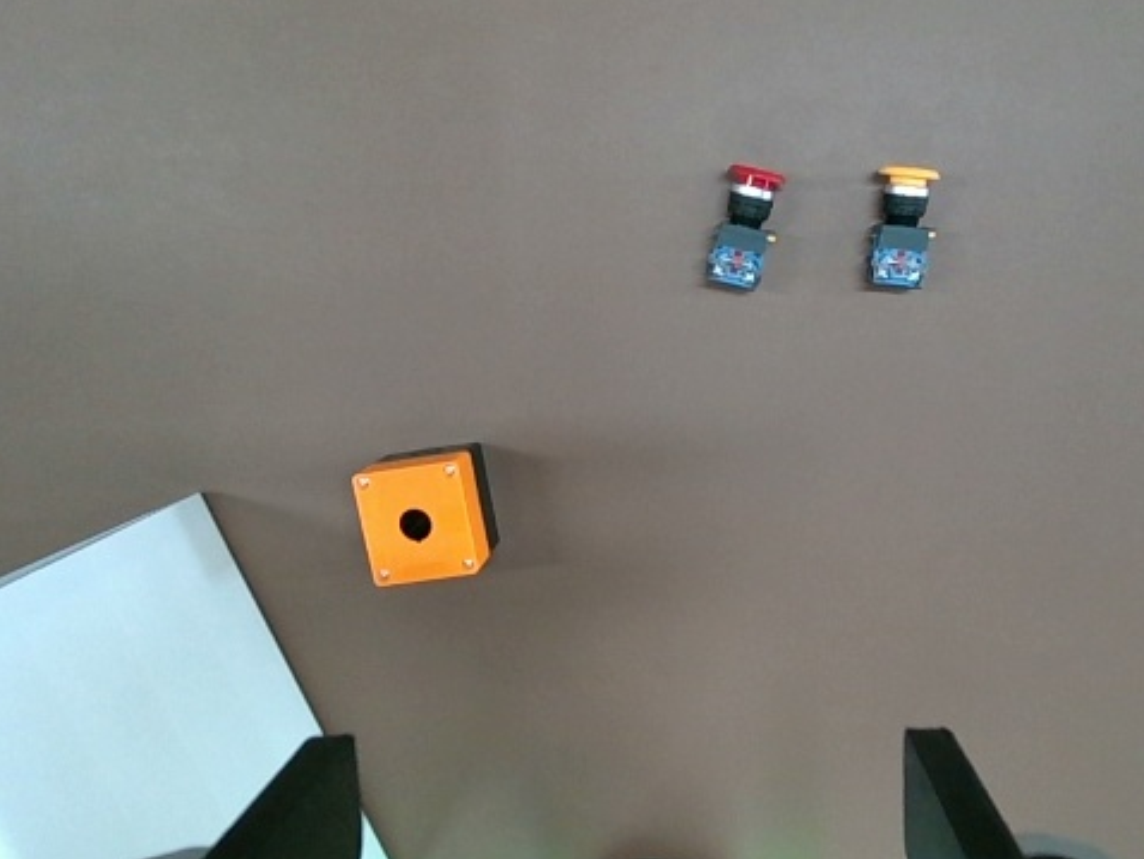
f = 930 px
[INFO] width (the orange box): 8.3 cm
